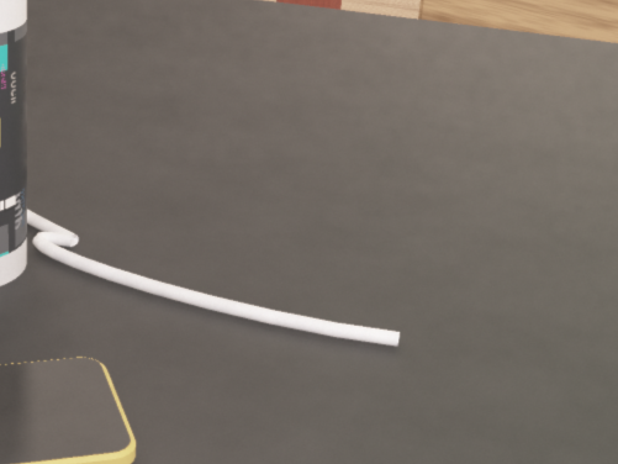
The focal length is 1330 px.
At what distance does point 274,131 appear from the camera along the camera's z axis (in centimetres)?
83.7

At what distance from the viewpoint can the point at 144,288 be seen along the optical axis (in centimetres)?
62.1

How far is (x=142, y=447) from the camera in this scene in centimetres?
50.9

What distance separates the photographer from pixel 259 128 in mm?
839

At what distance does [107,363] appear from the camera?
0.563m

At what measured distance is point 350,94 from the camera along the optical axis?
0.916 meters

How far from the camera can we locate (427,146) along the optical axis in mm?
837
